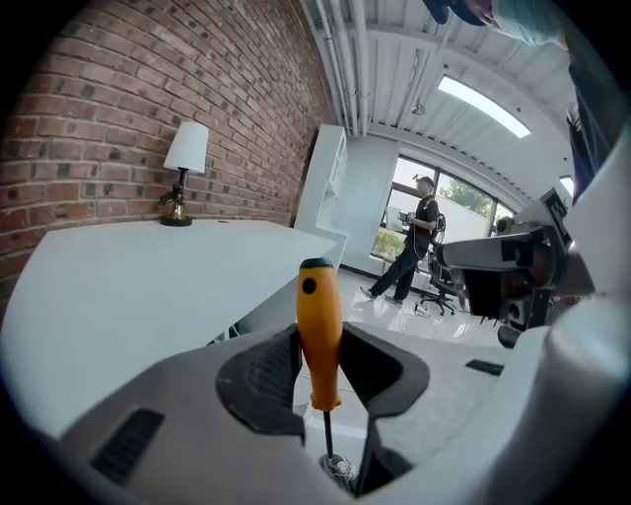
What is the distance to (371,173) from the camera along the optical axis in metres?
2.61

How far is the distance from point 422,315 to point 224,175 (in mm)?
2738

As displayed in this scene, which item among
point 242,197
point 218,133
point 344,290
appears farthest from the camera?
point 344,290

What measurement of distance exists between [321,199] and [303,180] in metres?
0.38

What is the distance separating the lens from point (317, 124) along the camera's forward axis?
1.48 meters

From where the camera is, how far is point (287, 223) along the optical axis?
1.66 meters

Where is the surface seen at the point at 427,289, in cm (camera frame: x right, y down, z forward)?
(235.0, 83.7, 274.7)

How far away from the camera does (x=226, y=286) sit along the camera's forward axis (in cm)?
24.1

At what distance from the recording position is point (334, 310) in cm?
8.4

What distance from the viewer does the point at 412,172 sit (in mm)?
2690

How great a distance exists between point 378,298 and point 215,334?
2289 millimetres

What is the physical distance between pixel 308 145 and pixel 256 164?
879mm

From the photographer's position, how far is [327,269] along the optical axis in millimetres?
89

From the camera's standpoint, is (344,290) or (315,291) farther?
(344,290)

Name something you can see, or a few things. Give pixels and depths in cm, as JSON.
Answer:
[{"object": "screwdriver", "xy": [320, 329], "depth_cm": 8.2}]

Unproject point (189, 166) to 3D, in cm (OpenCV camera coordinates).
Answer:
(-45.0, -29.7, 38.2)

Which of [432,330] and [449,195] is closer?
[432,330]

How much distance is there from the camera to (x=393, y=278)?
6.133ft
